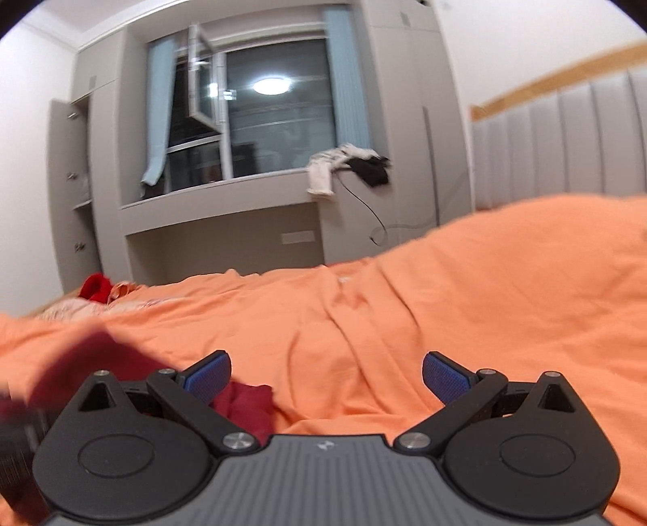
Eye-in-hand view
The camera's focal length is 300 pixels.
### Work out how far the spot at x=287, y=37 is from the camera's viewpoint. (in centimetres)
189.0cm or so.

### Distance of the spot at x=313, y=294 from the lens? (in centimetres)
It's roughly 55.5cm from the lens.

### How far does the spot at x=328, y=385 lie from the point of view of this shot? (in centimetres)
The depth is 30.8cm.

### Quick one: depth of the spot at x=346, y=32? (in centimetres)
Somewhere near 173.4cm.

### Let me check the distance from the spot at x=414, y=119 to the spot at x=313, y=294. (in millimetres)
Approximately 1518mm.

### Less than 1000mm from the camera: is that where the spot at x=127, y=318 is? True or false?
True

